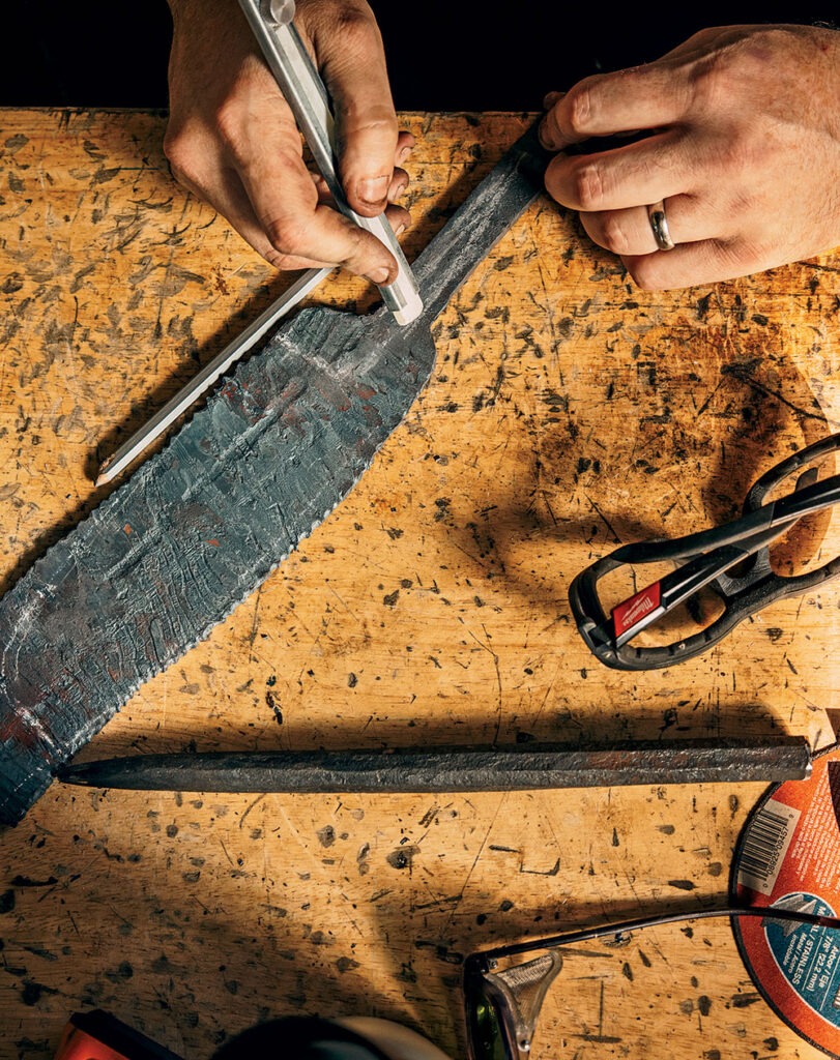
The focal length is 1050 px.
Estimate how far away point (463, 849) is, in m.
0.424
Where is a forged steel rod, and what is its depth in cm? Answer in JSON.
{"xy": [451, 768], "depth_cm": 40.7}
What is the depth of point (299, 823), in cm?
42.5
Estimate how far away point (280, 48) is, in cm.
31.2
